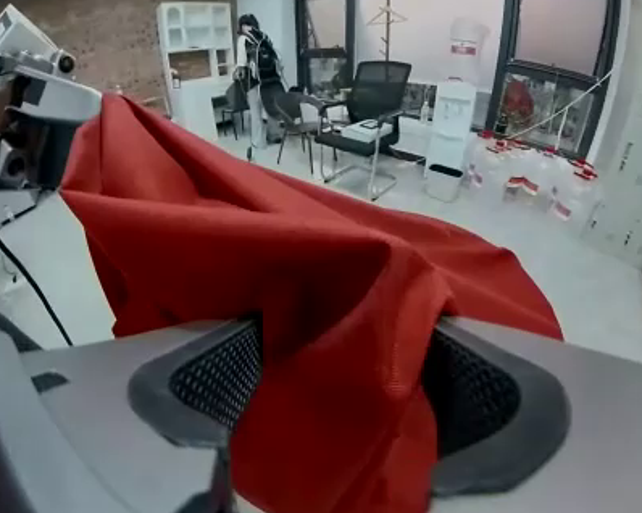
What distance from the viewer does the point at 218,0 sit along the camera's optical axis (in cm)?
222.0

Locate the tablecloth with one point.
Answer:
[278, 229]

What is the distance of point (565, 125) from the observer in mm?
1277

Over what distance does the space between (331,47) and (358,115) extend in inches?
63.70

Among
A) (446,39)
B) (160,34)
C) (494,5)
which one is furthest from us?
(160,34)

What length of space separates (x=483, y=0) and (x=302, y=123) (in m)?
2.00

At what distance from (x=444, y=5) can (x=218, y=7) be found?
3066mm

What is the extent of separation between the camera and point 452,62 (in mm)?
1240

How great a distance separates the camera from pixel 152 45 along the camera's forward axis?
2123mm

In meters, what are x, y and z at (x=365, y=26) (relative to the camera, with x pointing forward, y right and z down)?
(1.865, 0.441, -2.452)

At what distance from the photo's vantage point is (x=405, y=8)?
1495 mm

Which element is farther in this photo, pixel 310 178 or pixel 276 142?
pixel 276 142

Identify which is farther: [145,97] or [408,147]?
[145,97]

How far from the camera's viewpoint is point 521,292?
1.059 ft

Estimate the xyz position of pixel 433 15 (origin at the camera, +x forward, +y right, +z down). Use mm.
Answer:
(1391, 1011, -2159)

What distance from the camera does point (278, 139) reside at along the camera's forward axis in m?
2.74

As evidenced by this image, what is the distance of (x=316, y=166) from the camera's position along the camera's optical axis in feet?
7.05

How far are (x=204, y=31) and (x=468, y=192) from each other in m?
3.88
